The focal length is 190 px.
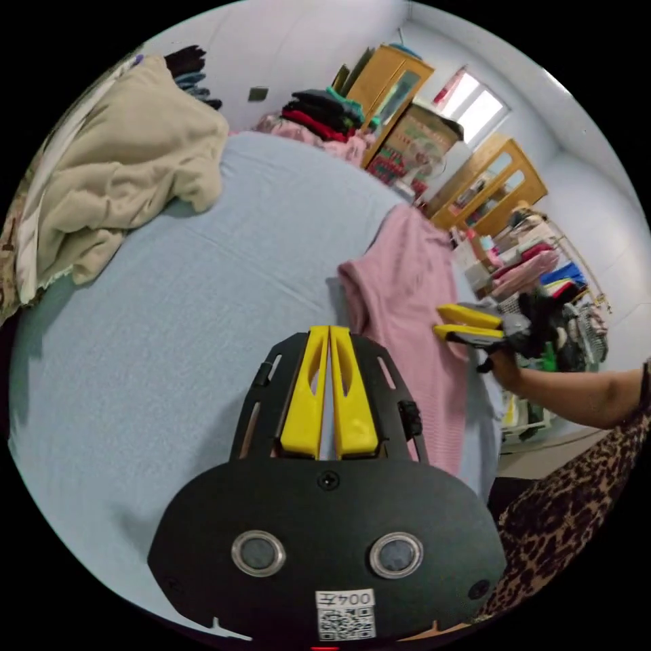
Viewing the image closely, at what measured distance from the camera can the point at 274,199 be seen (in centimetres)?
31.2

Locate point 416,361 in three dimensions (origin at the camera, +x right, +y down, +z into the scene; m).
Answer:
(0.140, 0.047, 0.280)

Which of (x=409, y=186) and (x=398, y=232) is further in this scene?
(x=409, y=186)

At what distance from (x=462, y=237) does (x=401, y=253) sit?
2.815m

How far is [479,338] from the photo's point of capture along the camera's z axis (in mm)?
291

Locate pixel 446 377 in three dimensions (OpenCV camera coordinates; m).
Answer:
(0.215, 0.083, 0.302)

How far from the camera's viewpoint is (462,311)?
0.336 meters

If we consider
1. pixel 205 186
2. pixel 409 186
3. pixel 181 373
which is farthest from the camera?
pixel 409 186

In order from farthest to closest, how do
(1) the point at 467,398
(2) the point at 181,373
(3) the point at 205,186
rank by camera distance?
(1) the point at 467,398 > (3) the point at 205,186 > (2) the point at 181,373

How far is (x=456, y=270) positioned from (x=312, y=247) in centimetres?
48.8

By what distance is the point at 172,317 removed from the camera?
17.5 cm

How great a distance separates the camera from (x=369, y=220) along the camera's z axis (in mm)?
410

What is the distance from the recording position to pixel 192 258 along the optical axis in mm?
207

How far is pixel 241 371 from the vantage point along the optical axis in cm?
18.8

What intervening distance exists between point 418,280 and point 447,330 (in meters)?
0.115

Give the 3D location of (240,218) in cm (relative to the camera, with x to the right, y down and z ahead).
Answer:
(-14.2, -18.5, 26.3)

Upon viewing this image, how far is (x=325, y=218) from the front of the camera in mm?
344

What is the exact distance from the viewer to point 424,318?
0.331 metres

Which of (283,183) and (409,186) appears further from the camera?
(409,186)

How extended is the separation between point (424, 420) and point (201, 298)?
33.9cm

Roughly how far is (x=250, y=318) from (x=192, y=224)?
19.0cm

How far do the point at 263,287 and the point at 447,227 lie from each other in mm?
3448

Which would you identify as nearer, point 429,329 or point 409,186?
point 429,329
